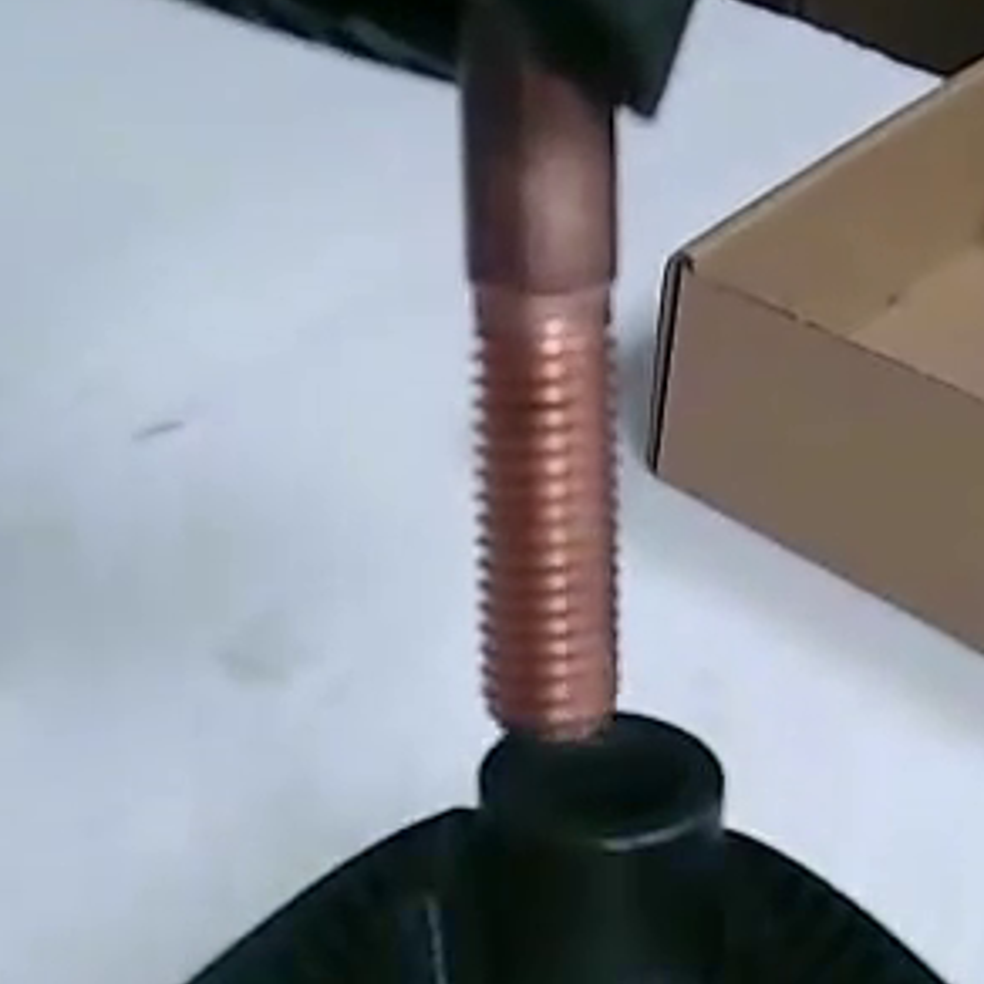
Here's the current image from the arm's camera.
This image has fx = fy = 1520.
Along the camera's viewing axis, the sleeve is 4.8 in out.
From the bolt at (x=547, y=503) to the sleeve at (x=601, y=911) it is 1.4 in.
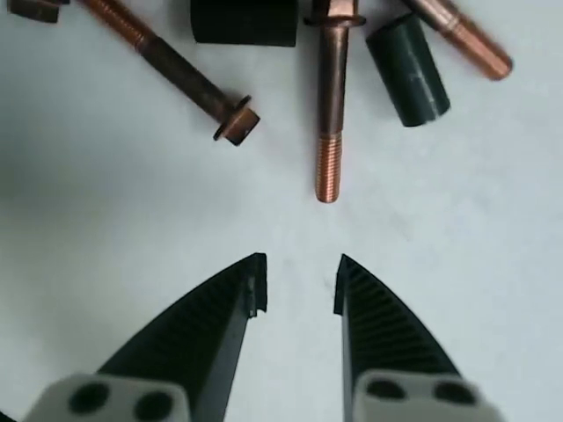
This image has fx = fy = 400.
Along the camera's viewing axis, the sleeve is 5.4 in out.
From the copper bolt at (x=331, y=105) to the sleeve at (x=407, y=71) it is 1.1 in.
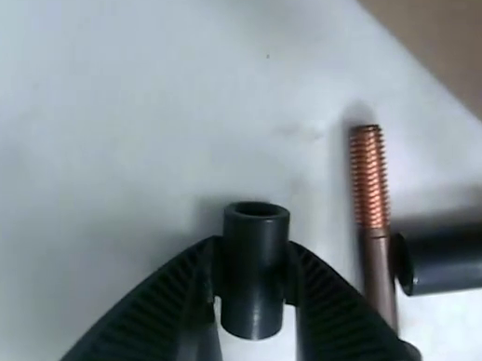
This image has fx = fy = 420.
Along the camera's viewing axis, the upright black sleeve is 4.5 in out.
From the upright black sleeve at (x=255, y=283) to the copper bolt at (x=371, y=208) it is 1.5 in.
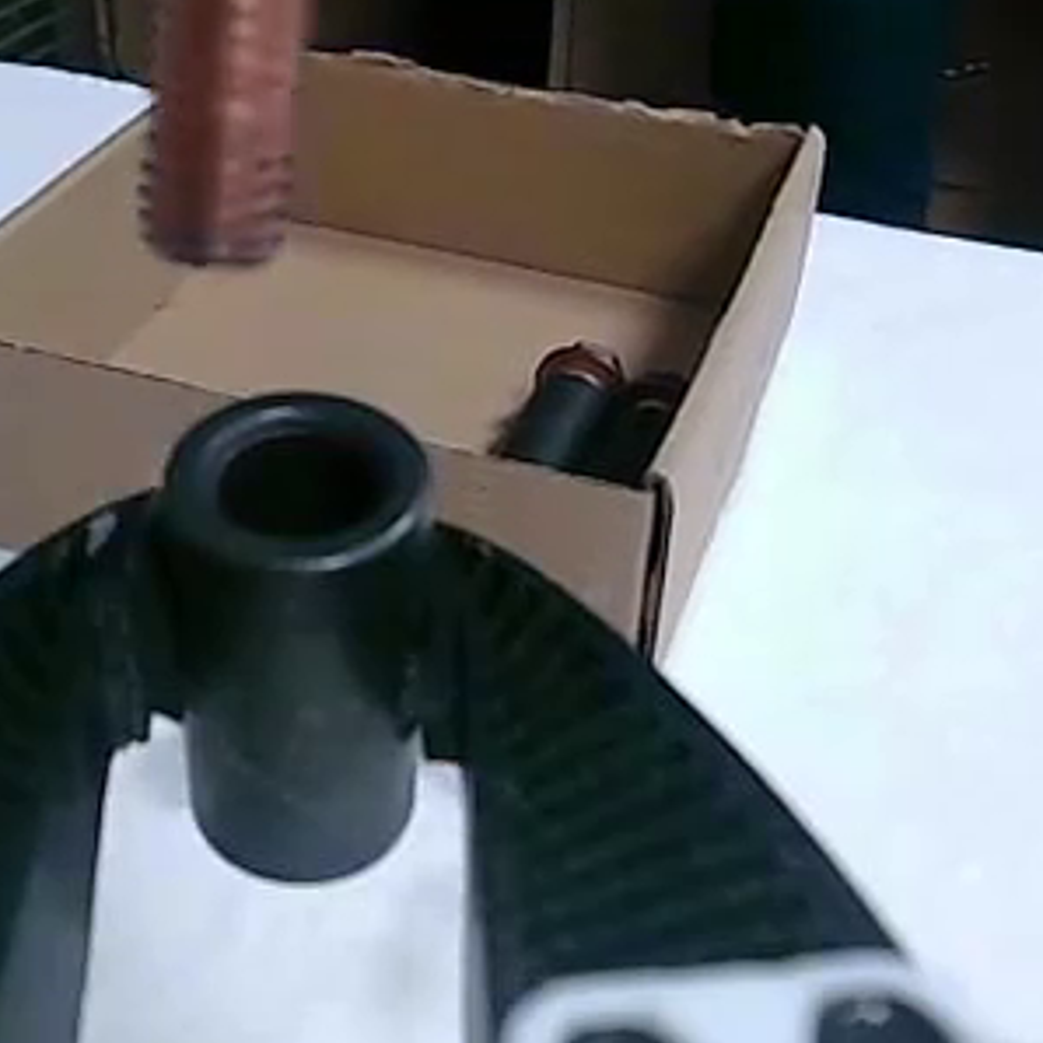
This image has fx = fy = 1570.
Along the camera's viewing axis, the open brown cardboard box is 11.9 in out.
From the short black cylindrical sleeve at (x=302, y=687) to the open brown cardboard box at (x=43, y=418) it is 7.5 in.
